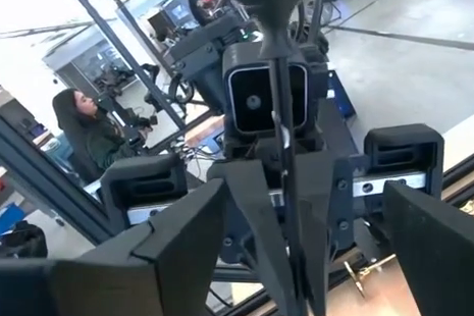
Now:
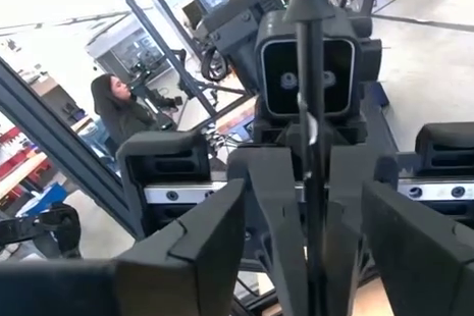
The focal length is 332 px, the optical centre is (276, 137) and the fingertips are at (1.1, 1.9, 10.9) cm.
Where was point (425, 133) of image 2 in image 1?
[370, 137]
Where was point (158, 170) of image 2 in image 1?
[140, 193]
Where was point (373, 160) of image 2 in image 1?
[331, 164]
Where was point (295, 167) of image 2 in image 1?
[267, 176]
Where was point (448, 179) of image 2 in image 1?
[392, 174]
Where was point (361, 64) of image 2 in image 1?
[313, 84]
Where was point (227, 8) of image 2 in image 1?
[191, 41]
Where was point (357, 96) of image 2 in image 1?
[312, 111]
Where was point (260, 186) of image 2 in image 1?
[239, 194]
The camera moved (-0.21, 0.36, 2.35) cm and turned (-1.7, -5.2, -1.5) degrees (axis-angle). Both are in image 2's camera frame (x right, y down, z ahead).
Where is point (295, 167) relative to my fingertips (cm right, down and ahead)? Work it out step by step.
Match in image 1: (267, 176)
Lens distortion: small
Corrected for the turn = (267, 176) rotated by (1.7, 5.2, 1.5) degrees = (296, 166)
Parallax in x = 296 - 295 = 1 px, too small to triangulate
Estimated depth ~ 16.3 cm
Right of the camera = (x - centre x) * depth / focal length = (295 - 276) * 16.3 / 332 = 0.9 cm
Down from the camera = (y - centre y) * depth / focal length = (167 - 137) * 16.3 / 332 = 1.5 cm
From the fingertips = (right, down, depth) - fingertips = (0.9, 1.5, 16.3) - (1.1, 1.9, 10.9) = (-0.2, -0.4, 5.4) cm
Between the fingers? no
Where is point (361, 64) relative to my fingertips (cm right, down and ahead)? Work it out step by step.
Match in image 1: (313, 84)
Lens distortion: small
Corrected for the turn = (313, 84) rotated by (1.7, 5.2, 1.5) degrees = (346, 74)
Parallax in x = 346 - 361 = -15 px
Pixels from centre = 346 - 276 = 70 px
Depth = (focal length * move right - pixels from centre * move ahead) / parallax = (332 * (-0.21) - 70 * 2.35) / (-15) = (-69.72 - 164.5) / (-15) = -234.22 / (-15) = 15.6 cm
Right of the camera = (x - centre x) * depth / focal length = (361 - 276) * 15.6 / 332 = 4.0 cm
Down from the camera = (y - centre y) * depth / focal length = (64 - 137) * 15.6 / 332 = -3.4 cm
From the fingertips = (right, down, depth) - fingertips = (4.0, -3.4, 15.6) - (1.1, 1.9, 10.9) = (2.9, -5.3, 4.7) cm
Between the fingers? no
